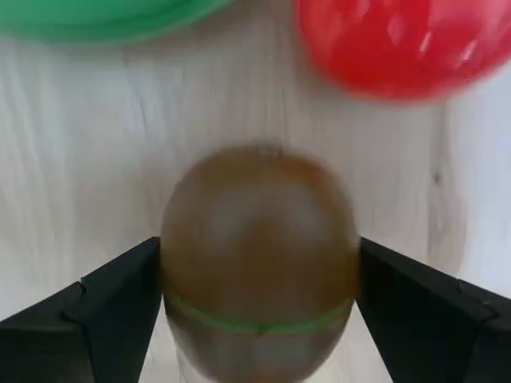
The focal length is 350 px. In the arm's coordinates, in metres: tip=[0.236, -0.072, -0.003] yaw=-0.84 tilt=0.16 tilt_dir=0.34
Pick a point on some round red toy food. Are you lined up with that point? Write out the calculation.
Round red toy food: at (402, 49)
Where the gripper would land: (259, 254)
Gap right in the picture ≈ 0.025 m
Gap up in the picture ≈ 0.056 m
Picture right, in the arm's axes = (cos(yaw), sin(yaw)) = (cos(-0.84), sin(-0.84)) = (0.667, -0.745)
Picture up, in the arm's axes = (-sin(yaw), cos(yaw)) = (0.745, 0.667)
Move = gap right × picture right + gap up × picture up = 0.025 × (0.667, -0.745) + 0.056 × (0.745, 0.667) = (0.058, 0.019) m
Target = tip + move = (0.236, -0.072) + (0.058, 0.019) = (0.294, -0.053) m
Length of the move = √(0.058² + 0.019²) = 0.061 m
Lined up (within 0.02 m)? 0.061 ≥ 0.02, so no
